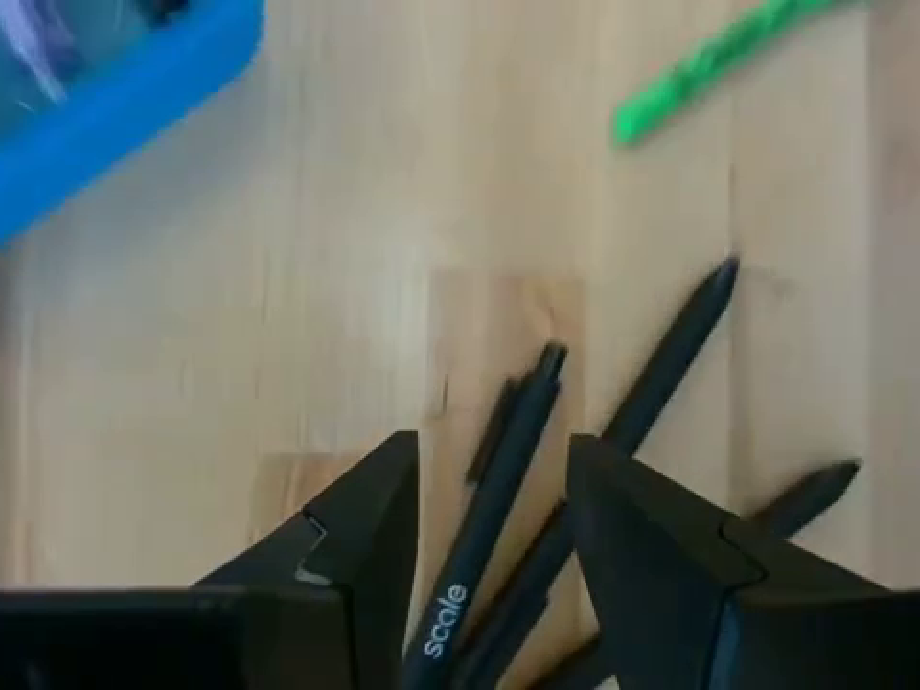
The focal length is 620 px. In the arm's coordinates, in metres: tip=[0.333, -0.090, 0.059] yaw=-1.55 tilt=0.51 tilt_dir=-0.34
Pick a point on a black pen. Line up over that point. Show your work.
Black pen: at (426, 662)
Going straight down, the gripper lands at: (436, 448)
Offset right in the picture ≈ -0.003 m
Offset up in the picture ≈ -0.054 m
Picture right, in the arm's axes = (cos(yaw), sin(yaw)) = (cos(-1.55), sin(-1.55)) = (0.021, -1.000)
Picture up, in the arm's axes = (-sin(yaw), cos(yaw)) = (1.000, 0.021)
Move = offset right × picture right + offset up × picture up = -0.003 × (0.021, -1.000) + (-0.054) × (1.000, 0.021) = (-0.054, 0.002) m
New position = tip + move = (0.333, -0.090) + (-0.054, 0.002) = (0.279, -0.088) m
Distance to move = √((-0.054)² + 0.002²) = 0.054 m
Lined up before moving (within 0.02 m)? 0.054 ≥ 0.02, so no
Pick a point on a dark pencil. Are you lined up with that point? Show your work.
Dark pencil: at (809, 497)
Going straight down, the gripper lands at: (436, 448)
Offset right in the picture ≈ 0.107 m
Offset up in the picture ≈ -0.015 m
Picture right, in the arm's axes = (cos(yaw), sin(yaw)) = (cos(-1.55), sin(-1.55)) = (0.021, -1.000)
Picture up, in the arm's axes = (-sin(yaw), cos(yaw)) = (1.000, 0.021)
Move = offset right × picture right + offset up × picture up = 0.107 × (0.021, -1.000) + (-0.015) × (1.000, 0.021) = (-0.013, -0.107) m
New position = tip + move = (0.333, -0.090) + (-0.013, -0.107) = (0.320, -0.197) m
Distance to move = √((-0.013)² + (-0.107)²) = 0.108 m
Lined up (within 0.02 m)? 0.108 ≥ 0.02, so no
